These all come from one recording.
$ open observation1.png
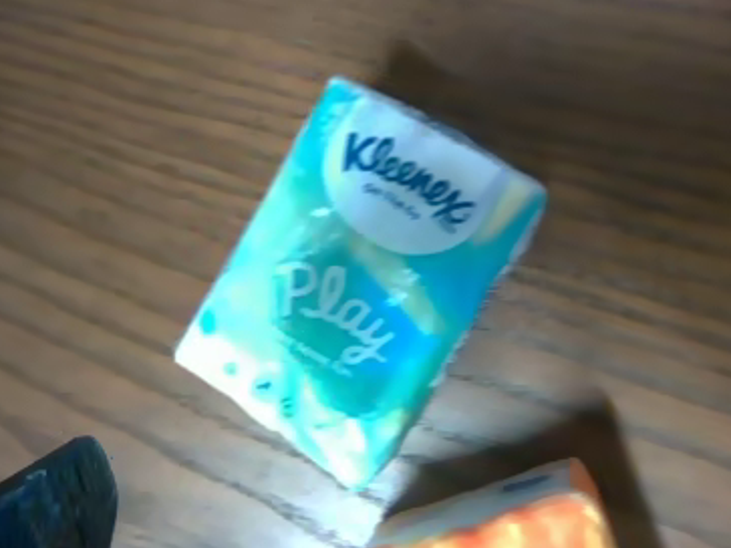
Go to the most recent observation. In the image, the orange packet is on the right.
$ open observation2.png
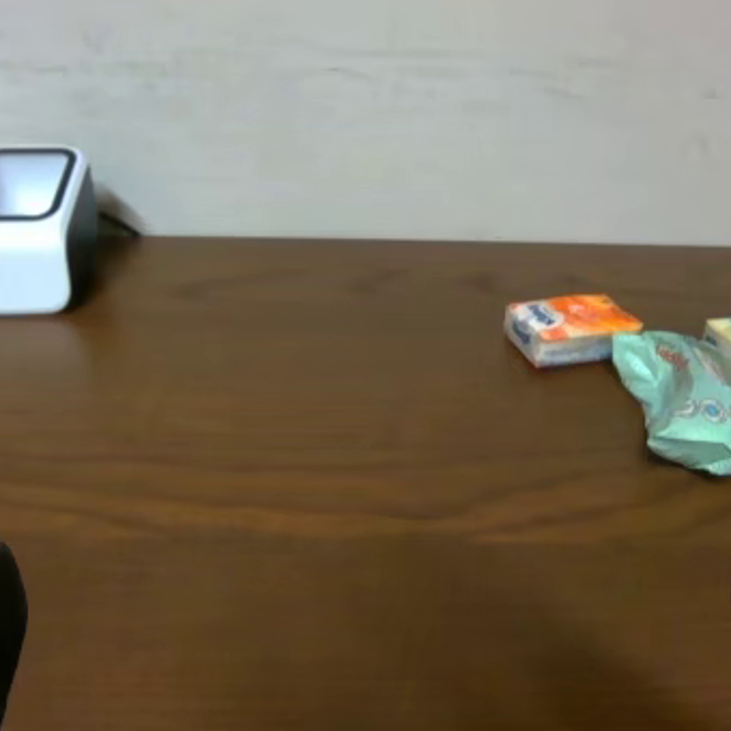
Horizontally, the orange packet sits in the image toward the right.
